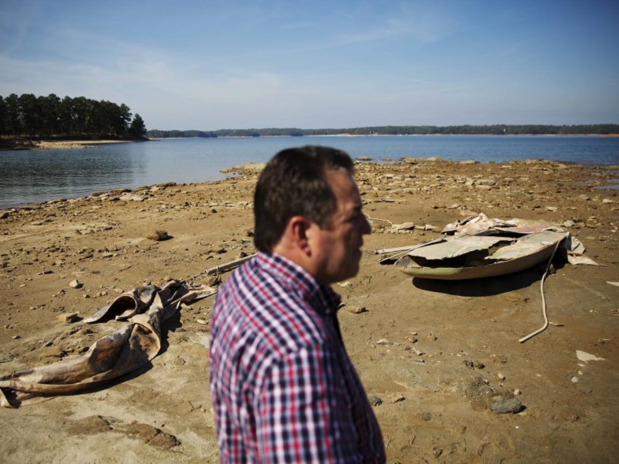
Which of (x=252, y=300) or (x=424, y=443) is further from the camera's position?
(x=424, y=443)

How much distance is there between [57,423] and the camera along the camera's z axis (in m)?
3.07

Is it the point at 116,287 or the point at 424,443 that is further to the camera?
the point at 116,287

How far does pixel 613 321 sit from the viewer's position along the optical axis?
4801 mm

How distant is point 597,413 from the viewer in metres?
3.31

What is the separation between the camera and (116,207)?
42.0 feet

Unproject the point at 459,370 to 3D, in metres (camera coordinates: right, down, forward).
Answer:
(1.41, 1.31, 3.88)

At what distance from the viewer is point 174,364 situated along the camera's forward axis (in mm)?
3940

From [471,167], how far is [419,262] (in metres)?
21.7

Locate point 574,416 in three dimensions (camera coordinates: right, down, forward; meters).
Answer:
(2.09, 1.45, 3.27)

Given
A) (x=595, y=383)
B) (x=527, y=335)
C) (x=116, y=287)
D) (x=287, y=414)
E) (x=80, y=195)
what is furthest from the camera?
(x=80, y=195)

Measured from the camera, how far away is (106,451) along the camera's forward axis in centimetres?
279

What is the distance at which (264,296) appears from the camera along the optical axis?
38.0 inches

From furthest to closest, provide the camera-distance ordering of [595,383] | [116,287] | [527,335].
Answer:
[116,287], [527,335], [595,383]

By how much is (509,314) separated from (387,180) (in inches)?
527

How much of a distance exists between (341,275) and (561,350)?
4.10 meters

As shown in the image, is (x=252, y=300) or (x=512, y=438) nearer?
(x=252, y=300)

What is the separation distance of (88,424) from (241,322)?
9.56ft

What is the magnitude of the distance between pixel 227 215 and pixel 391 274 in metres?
5.92

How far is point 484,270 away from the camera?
5368mm

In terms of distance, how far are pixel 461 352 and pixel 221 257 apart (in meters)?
4.40

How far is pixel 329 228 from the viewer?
1113 mm

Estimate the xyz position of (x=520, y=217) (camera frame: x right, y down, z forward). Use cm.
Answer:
(518, -35, 1016)
